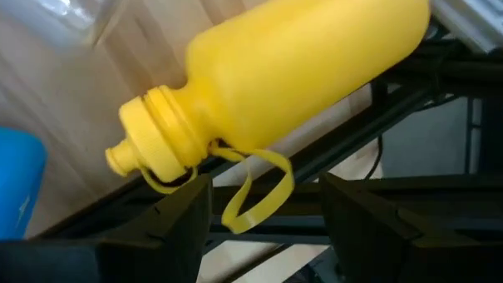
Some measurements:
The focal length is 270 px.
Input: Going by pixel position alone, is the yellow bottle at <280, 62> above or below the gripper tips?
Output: The yellow bottle at <280, 62> appears above the gripper tips in the frame.
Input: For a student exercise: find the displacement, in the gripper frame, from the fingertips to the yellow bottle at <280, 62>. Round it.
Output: Travel 1 centimetre to the right, 4 centimetres up and 4 centimetres forward.
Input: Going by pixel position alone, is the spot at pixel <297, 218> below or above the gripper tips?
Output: The spot at pixel <297, 218> appears below the gripper tips in the frame.
